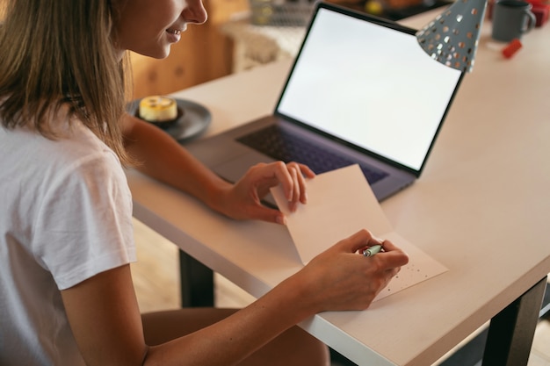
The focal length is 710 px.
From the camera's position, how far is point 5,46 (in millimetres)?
876

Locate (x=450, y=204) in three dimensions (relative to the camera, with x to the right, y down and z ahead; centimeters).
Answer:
(30, 4, 120)

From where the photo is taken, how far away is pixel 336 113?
1417 mm

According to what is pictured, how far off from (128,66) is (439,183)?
578mm

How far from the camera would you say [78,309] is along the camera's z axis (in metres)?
0.85

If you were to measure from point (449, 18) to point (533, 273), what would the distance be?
402 millimetres

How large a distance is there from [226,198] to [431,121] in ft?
1.34

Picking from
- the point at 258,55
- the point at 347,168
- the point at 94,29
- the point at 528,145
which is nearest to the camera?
the point at 94,29

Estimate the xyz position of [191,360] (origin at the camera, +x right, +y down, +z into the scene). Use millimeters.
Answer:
(-108, 229, 914)

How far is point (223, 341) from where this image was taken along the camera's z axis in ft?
3.02

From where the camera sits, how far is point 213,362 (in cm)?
92

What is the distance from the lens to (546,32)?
6.72 feet

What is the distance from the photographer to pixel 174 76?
10.7 feet

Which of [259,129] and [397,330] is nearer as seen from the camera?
[397,330]

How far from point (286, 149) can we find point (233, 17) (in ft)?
6.19

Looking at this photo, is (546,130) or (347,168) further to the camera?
(546,130)

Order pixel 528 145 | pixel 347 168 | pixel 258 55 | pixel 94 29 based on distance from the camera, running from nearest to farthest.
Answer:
pixel 94 29 → pixel 347 168 → pixel 528 145 → pixel 258 55

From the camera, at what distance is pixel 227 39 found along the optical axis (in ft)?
11.0

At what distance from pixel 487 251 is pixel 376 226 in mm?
170

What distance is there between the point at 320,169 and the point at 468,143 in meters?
0.33

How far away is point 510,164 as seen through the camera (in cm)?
133

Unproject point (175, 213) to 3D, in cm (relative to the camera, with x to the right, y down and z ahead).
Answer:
(-16, 5, 117)

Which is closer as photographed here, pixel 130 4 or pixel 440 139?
pixel 130 4
